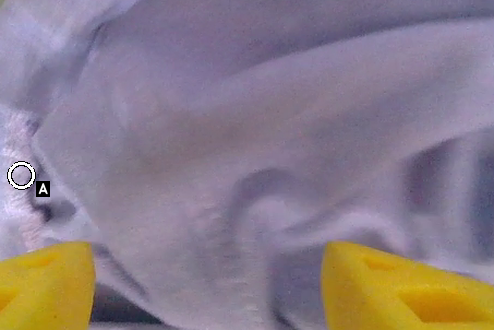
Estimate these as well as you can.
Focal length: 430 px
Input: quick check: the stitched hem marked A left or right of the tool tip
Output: Left.
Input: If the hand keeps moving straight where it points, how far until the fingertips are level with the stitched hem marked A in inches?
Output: About 0.8 inches.
